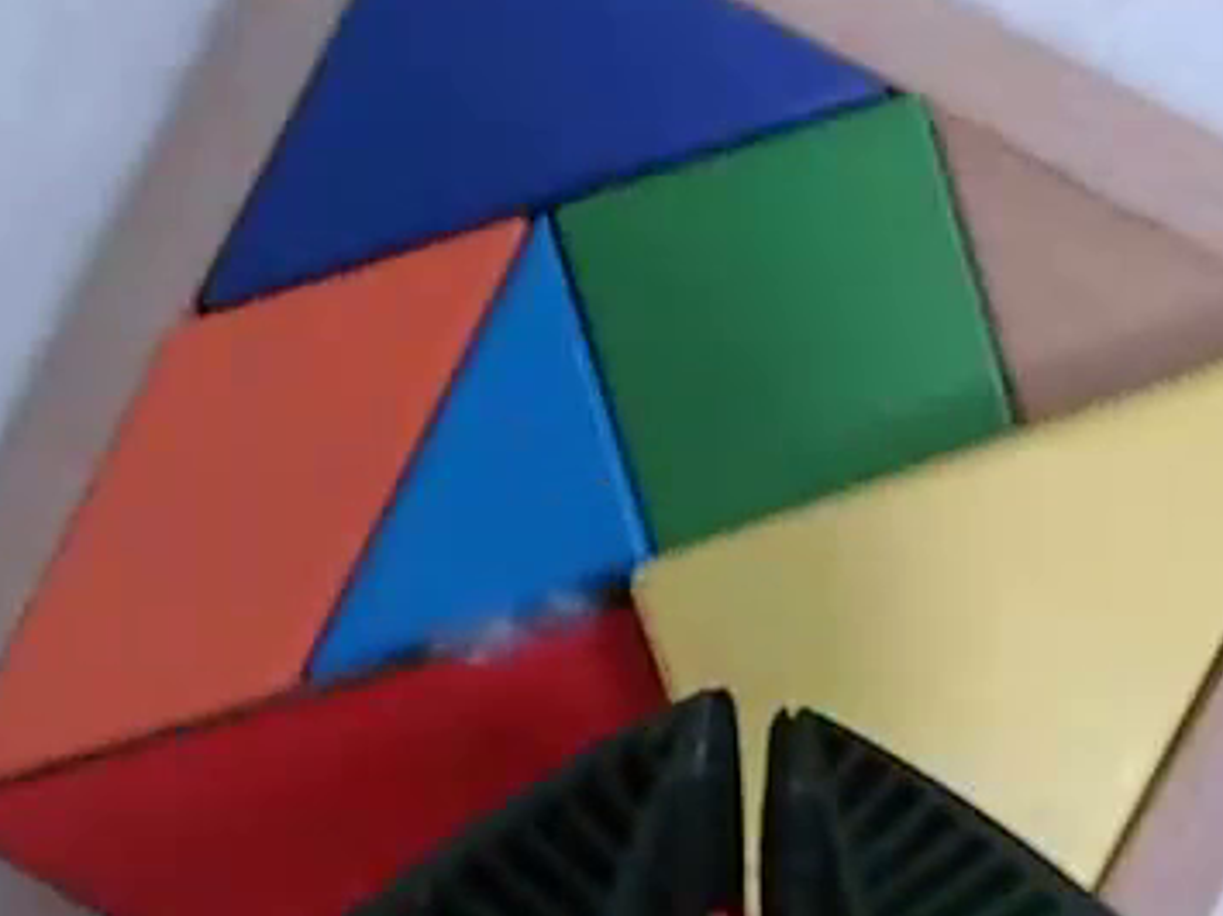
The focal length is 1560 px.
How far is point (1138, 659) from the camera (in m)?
0.145
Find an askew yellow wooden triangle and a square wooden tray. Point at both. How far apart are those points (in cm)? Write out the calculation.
Askew yellow wooden triangle: at (1059, 614), depth ≈ 14.5 cm
Square wooden tray: at (1093, 284), depth ≈ 14.5 cm
Gap across the image ≈ 3.1 cm
Depth gap = 14.5 − 14.5 = 0.0 cm
Straight-line distance = √(gap across the image² + depth gap²) = √(3.1² + 0.0²) = 3.1 cm
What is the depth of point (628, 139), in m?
0.143
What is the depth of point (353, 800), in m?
0.145
